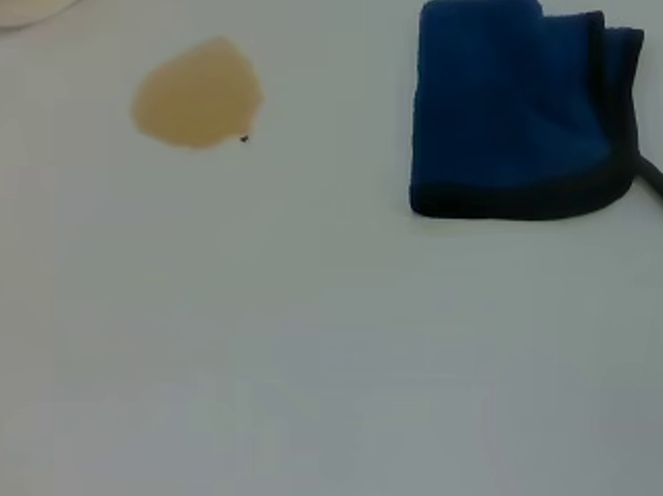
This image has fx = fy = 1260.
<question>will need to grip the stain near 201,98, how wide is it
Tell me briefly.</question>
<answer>The estimated width of the stain near 201,98 is 6.1 cm.</answer>
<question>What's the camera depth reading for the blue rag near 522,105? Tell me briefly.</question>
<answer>The blue rag near 522,105 is at a depth of 59.1 cm.</answer>
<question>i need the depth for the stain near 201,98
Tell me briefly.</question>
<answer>The range from the camera to the stain near 201,98 is 61.3 cm.</answer>
